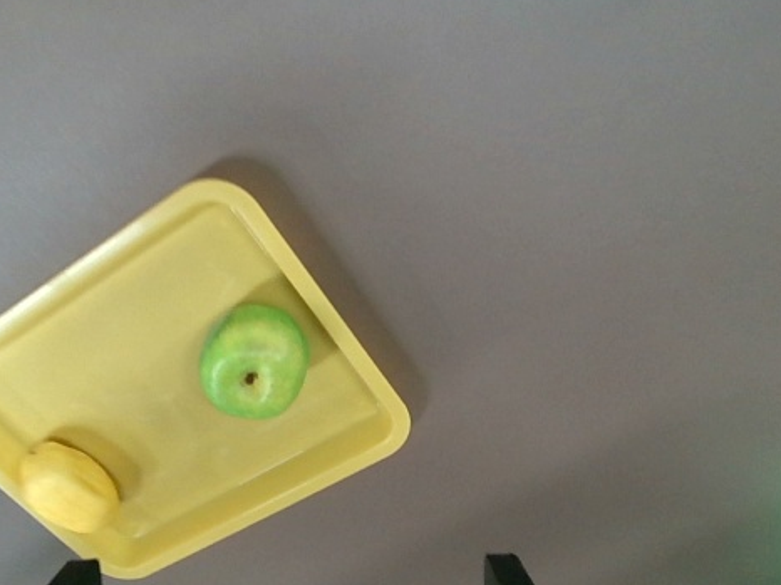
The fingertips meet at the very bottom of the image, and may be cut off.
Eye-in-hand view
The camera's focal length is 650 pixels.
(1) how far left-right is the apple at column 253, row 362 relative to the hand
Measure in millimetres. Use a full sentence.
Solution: Relative to the jaws, the side-to-side position of the apple at column 253, row 362 is 43 millimetres left.
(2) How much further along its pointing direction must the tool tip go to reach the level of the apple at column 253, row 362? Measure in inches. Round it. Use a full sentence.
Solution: For the fingertips to be even with the apple at column 253, row 362, the arm must advance 11 inches.
